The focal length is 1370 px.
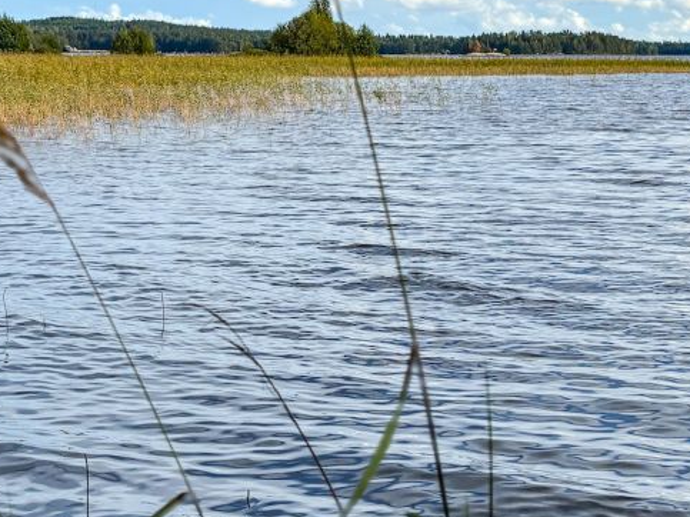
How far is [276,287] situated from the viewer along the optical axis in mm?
10954

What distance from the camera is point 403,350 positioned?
903 centimetres

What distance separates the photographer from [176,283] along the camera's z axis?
1096cm

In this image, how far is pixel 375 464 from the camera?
1.55 m

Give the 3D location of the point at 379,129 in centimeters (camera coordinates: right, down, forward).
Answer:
(79, -305, 3212)

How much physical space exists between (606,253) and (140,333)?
5558 millimetres

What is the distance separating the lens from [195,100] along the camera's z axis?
34.6 m

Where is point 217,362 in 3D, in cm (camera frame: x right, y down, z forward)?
(-79, 64, 844)

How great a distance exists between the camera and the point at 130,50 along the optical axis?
71377mm

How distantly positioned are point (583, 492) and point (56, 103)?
23.9 metres

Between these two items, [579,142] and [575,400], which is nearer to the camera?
[575,400]

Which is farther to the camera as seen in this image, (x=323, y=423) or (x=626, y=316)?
(x=626, y=316)

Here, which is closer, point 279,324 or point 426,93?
point 279,324

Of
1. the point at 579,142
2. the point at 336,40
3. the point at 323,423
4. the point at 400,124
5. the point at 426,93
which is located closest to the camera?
the point at 336,40

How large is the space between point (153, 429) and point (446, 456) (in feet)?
4.93

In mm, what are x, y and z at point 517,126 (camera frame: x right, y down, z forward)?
(4242, -3279, 34032)

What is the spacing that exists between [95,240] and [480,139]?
17.2 meters

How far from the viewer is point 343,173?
20.4 metres

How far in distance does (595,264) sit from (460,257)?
1.19 metres

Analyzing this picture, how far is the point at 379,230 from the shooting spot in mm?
14343

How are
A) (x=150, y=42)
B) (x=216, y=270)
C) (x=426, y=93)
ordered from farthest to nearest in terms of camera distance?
(x=150, y=42), (x=426, y=93), (x=216, y=270)

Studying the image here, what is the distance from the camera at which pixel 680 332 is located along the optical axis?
979 cm

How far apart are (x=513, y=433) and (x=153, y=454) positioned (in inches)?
73.6
